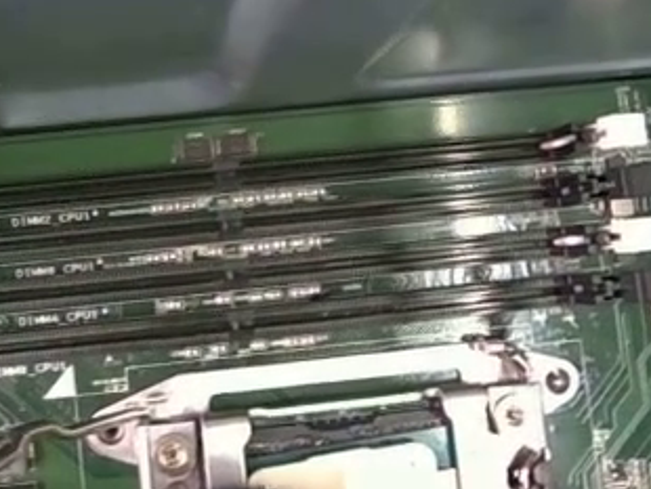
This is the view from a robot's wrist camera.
Q: From the camera, how far is the surface at (612, 129)?
A: 174 millimetres B: 95 millimetres
A: A: 174 millimetres
Q: From where this photo was taken, how far away is the surface at (605, 376)?
A: 386 millimetres B: 1606 millimetres C: 189 millimetres D: 787 millimetres
A: C: 189 millimetres
Q: Estimate the distance that separates the surface at (616, 479) and the surface at (192, 399).
A: 564 millimetres B: 307 millimetres C: 167 millimetres D: 91 millimetres
A: D: 91 millimetres
Q: What's the range from the camera to the surface at (337, 273)?
A: 103 millimetres B: 176 millimetres
A: B: 176 millimetres
Q: What's the depth to the surface at (631, 357)?
A: 190 millimetres B: 327 millimetres
A: A: 190 millimetres
Q: what is distance of the surface at (509, 290) to the camera
A: 35 millimetres B: 183 millimetres C: 106 millimetres D: 61 millimetres
A: B: 183 millimetres
Q: How far into the scene is the surface at (616, 479), counting from the camera?
A: 97 millimetres B: 26 millimetres C: 188 millimetres D: 50 millimetres
A: C: 188 millimetres
Q: What's the 3D distance the surface at (337, 273) to the surface at (605, 376)?
A: 62 millimetres B: 33 millimetres
A: A: 62 millimetres
